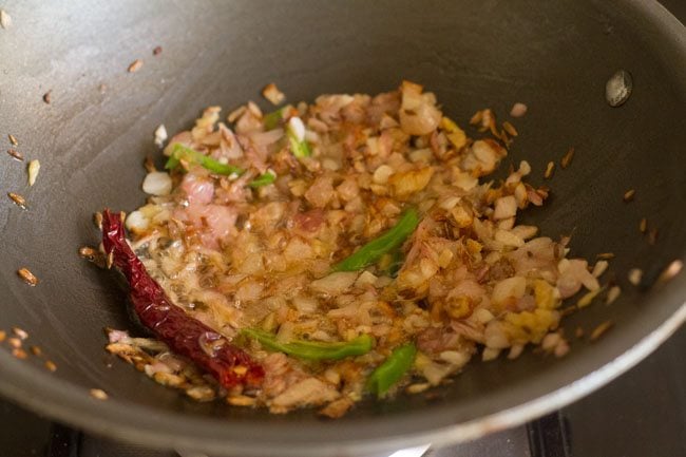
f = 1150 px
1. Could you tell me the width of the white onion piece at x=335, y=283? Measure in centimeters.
0.6 cm.
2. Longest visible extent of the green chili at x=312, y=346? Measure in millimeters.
36 mm.
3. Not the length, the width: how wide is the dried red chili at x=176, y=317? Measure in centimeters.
1.0 cm.
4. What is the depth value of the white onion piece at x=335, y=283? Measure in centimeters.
33.2 cm.
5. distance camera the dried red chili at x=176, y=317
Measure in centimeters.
31.7 cm.
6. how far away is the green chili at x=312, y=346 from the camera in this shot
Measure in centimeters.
31.3 cm.
